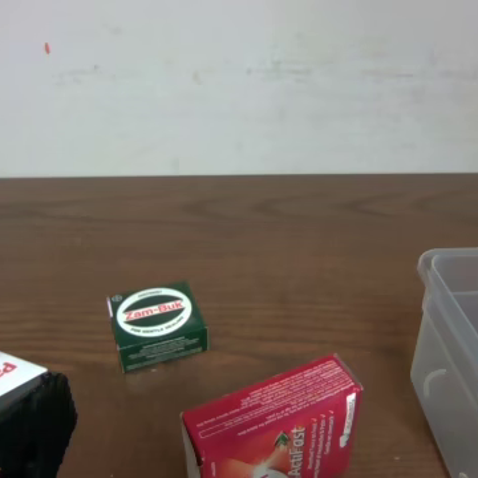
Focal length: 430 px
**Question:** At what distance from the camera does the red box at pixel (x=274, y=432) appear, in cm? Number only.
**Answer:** 19.5

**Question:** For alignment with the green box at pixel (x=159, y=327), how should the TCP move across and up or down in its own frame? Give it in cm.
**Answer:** 7.8 to the left, then 12.3 down

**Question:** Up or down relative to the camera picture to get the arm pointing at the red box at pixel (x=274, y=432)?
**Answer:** down

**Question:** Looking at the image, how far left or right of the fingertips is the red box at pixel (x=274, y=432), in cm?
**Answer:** 0.3 to the right

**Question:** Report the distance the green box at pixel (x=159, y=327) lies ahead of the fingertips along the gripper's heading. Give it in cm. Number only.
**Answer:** 18.2

